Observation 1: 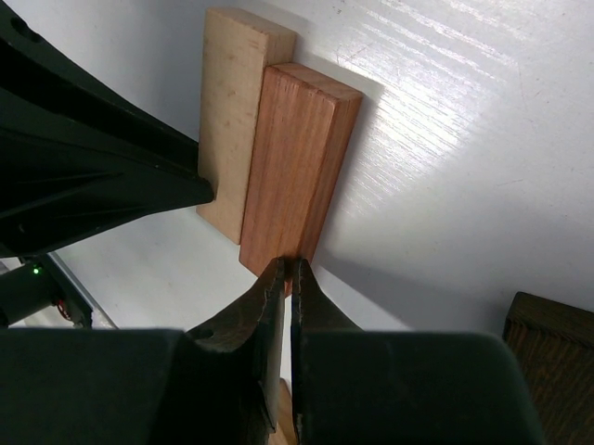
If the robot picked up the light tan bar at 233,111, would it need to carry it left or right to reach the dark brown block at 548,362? right
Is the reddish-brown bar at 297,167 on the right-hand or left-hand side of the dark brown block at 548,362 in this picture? left
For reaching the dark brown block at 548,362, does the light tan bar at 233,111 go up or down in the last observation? down
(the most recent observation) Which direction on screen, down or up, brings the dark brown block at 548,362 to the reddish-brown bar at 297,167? up
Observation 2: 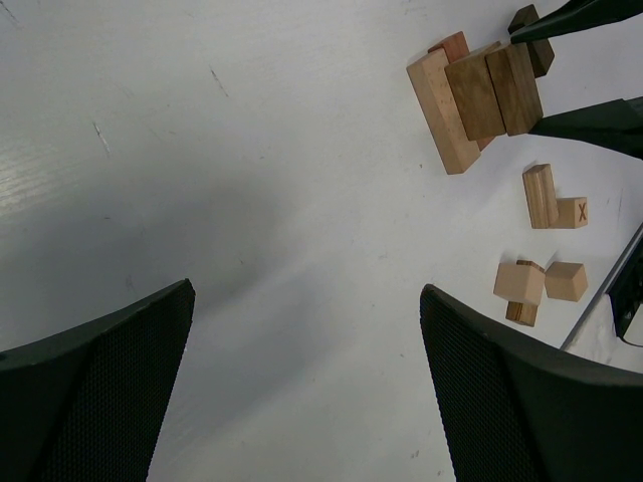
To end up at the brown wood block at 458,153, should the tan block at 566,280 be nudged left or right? left
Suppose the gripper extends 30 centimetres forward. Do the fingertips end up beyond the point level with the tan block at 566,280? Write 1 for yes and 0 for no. 1
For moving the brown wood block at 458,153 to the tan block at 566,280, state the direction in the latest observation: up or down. down
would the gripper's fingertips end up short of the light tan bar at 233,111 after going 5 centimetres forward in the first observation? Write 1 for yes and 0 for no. 0
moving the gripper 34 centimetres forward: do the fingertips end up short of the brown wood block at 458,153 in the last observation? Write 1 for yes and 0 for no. 0
